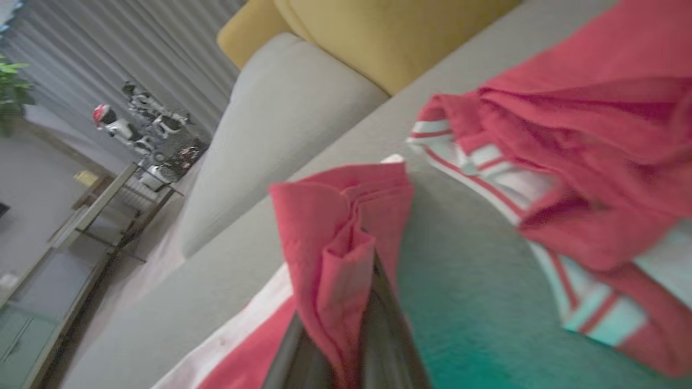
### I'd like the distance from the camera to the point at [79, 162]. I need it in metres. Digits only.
2.68

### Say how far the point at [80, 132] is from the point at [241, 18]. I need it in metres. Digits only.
2.55

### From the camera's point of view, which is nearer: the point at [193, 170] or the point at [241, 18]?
point at [241, 18]

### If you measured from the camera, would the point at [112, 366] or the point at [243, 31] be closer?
point at [112, 366]

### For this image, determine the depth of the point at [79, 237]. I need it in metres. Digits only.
2.10

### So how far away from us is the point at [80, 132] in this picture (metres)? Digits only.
3.08

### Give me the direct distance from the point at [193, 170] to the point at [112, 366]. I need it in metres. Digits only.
2.90

